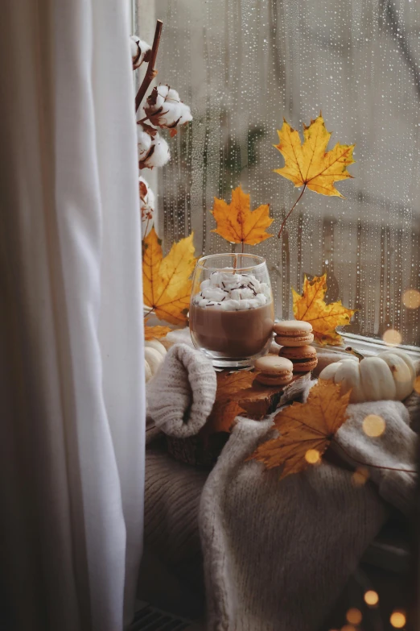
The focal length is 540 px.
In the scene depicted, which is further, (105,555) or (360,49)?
(360,49)

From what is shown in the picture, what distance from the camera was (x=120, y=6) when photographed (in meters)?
0.59

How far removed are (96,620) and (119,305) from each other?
0.39 metres

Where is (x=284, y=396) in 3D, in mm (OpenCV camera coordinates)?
(113, 122, 816)

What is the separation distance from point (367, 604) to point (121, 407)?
383 mm

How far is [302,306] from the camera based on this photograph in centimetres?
101

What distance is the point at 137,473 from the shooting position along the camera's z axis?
2.28 ft

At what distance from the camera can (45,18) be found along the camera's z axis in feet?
1.90

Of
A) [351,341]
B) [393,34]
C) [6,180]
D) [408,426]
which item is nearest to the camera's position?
[6,180]

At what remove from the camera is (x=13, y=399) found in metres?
0.66

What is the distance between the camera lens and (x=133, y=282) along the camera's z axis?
653 millimetres

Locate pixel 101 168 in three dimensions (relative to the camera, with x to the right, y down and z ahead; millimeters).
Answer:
(-127, -173, 630)

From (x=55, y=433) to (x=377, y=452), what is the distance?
0.39m

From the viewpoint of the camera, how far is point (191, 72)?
43.4 inches

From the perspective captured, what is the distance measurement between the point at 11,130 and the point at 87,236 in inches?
5.4

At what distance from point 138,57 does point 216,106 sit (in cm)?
26

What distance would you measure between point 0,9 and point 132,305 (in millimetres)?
350

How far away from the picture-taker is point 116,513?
64 centimetres

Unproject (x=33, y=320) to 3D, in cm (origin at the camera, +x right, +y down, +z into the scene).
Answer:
(-20, 1, 61)

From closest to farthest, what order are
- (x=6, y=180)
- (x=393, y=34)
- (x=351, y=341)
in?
1. (x=6, y=180)
2. (x=393, y=34)
3. (x=351, y=341)

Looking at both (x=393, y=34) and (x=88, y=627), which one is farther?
(x=393, y=34)

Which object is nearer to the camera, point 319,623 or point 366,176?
point 319,623

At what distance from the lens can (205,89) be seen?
1087 mm
